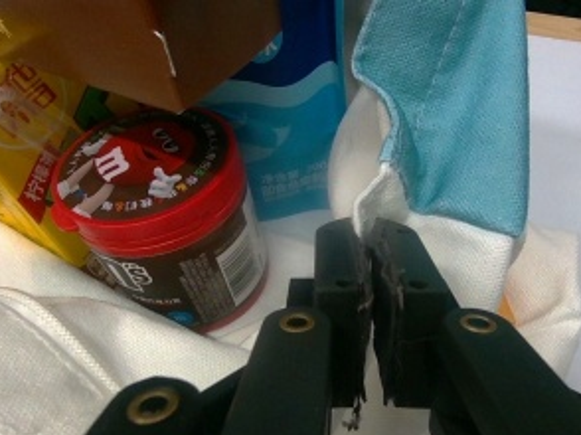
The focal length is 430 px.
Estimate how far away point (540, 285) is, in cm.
14.6
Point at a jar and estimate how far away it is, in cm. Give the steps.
Location: (159, 220)
Edges: (83, 240), (242, 206)
Span in the image = √((242 − 83)² + (240 − 206)²) = 163 px
Real span ≈ 5.2 cm
Distance = focal length × real span ÷ span in the image = 430 × 5.2 ÷ 163 = 13.7 cm
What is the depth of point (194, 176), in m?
0.139
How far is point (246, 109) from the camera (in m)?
0.166
